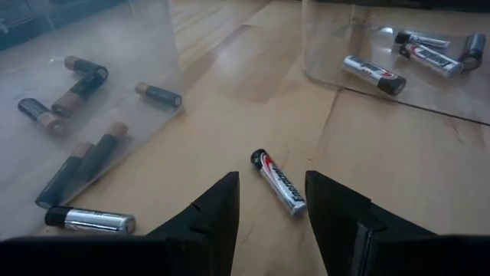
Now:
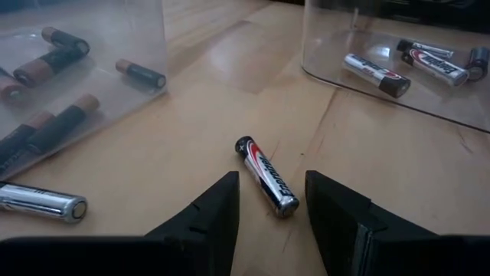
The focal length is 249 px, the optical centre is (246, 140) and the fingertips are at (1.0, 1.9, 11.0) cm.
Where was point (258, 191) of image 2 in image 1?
[273, 198]
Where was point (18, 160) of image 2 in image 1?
[72, 187]
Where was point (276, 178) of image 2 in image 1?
[289, 186]
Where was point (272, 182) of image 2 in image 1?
[285, 189]
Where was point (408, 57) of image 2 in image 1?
[405, 52]
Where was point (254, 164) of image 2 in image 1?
[268, 174]
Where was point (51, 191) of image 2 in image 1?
[107, 212]
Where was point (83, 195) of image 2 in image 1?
[131, 214]
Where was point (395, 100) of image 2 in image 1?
[394, 98]
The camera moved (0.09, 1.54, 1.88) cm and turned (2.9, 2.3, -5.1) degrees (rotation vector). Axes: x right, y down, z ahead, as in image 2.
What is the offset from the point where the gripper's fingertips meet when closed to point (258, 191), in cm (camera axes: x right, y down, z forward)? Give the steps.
Same point in image 1: (273, 198)
Lens distortion: small
With the camera's turn undone = (273, 198) rotated by (-2.9, -2.3, 5.1) degrees = (257, 213)
Parallax in y = 213 - 191 = 22 px
Pixels from centre = 213 - 140 = 73 px
Depth = (focal length × move down - pixels from centre × move ahead) / parallax = (249 × 1.54 - 73 × 1.88) / 22 = (383.46 - 137.24) / 22 = 246.22 / 22 = 11.2 cm
Right of the camera = (x - centre x) × depth / focal length = (258 - 246) × 11.2 / 249 = 0.5 cm
Down from the camera = (y - centre y) × depth / focal length = (191 - 140) × 11.2 / 249 = 2.3 cm
From the fingertips = (right, down, depth) - fingertips = (0.5, 2.3, 11.2) - (1.0, 1.9, 11.0) = (-0.5, 0.4, 0.2) cm
Would closing now pinch that exact spot? yes
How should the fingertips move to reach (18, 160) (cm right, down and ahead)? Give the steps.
Same point in image 1: (72, 187)
Lens distortion: small
With the camera's turn undone = (72, 187) rotated by (-2.9, -2.3, 5.1) degrees = (51, 185)
Parallax in x = 51 - 18 = 33 px
Pixels from centre = 51 - 246 = -195 px
Depth = (focal length × move right - pixels from centre × move ahead) / parallax = (249 × 0.09 - (-195) × 1.88) / 33 = (22.41 - (-366.6)) / 33 = 389.01 / 33 = 11.8 cm
Right of the camera ≈ -11.0 cm
Down from the camera ≈ 1.0 cm
From the fingertips = (right, down, depth) - fingertips = (-11.0, 1.0, 11.8) - (1.0, 1.9, 11.0) = (-12.0, -0.9, 0.8) cm
Would closing now pinch that exact spot? no
